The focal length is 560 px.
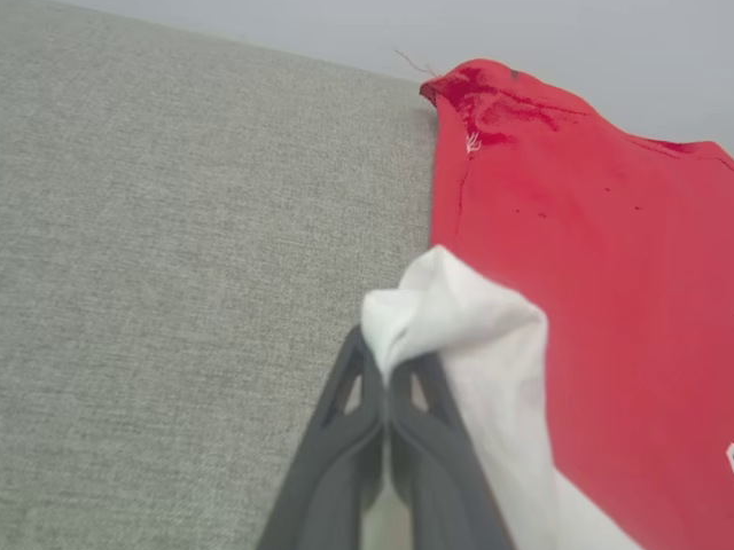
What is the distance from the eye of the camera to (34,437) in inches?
5.55

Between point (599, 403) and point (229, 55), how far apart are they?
0.28m

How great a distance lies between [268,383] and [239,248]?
0.06 m

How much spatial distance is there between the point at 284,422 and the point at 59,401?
5.8cm

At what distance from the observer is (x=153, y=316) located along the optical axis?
0.569 ft

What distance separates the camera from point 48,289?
17.3 cm

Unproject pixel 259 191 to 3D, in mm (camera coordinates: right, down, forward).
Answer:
(-43, -33, 229)

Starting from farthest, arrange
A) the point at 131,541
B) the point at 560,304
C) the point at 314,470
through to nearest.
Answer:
1. the point at 560,304
2. the point at 131,541
3. the point at 314,470

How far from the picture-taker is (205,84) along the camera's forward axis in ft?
0.96

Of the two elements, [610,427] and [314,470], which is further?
[610,427]

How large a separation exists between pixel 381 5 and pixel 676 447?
1.470 ft

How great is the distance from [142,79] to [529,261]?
0.20 metres

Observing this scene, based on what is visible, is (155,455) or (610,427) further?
(610,427)

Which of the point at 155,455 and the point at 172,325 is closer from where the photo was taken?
the point at 155,455

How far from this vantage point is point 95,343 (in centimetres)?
16.3

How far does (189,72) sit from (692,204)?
0.28 metres

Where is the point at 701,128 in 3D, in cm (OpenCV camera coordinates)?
(34.7, -15.3, 56.1)

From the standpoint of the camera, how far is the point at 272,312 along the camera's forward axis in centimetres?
18.4

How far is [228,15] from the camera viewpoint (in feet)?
1.68

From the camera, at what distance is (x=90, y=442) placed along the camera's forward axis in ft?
0.47

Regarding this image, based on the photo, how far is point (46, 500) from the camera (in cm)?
13.1

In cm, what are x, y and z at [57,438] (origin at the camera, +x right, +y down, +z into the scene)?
(-7.7, 4.1, 14.2)

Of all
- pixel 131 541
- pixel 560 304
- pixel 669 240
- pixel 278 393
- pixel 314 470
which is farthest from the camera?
pixel 669 240
